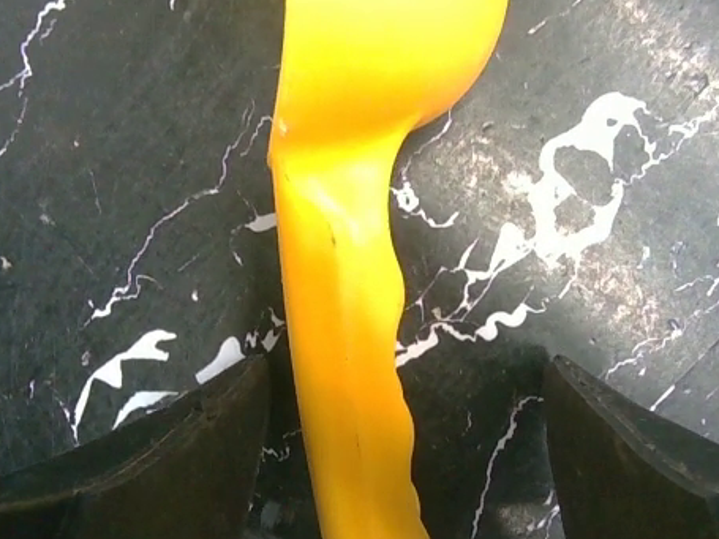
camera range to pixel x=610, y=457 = 9.6 cm.
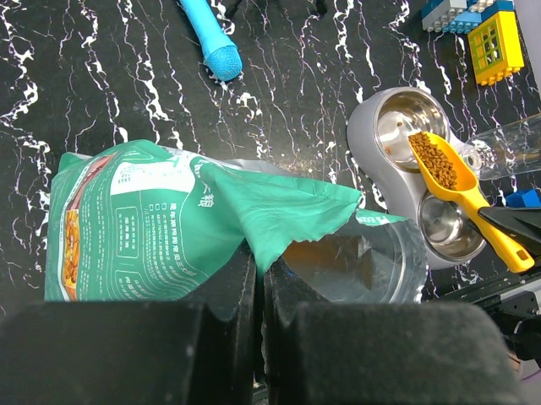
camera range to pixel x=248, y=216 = 13.4 cm.
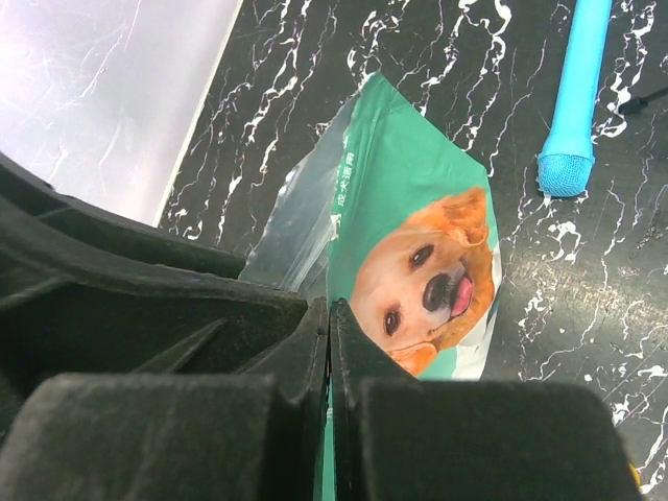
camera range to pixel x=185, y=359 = 11.1 cm.
